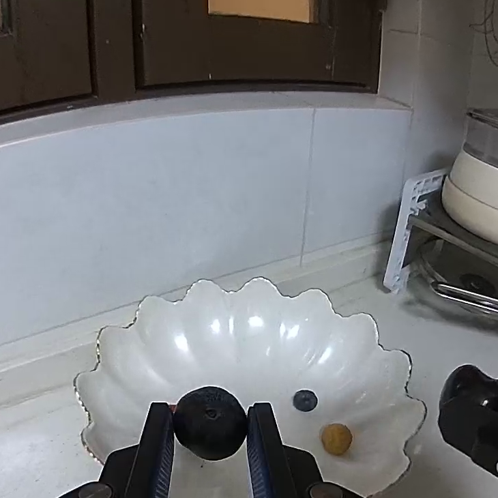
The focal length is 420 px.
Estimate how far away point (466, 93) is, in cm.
51.5
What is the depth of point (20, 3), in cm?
27.6
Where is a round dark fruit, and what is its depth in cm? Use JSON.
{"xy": [208, 418], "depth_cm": 12.0}
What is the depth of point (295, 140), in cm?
42.2
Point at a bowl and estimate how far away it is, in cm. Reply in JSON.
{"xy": [261, 344], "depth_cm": 44.0}
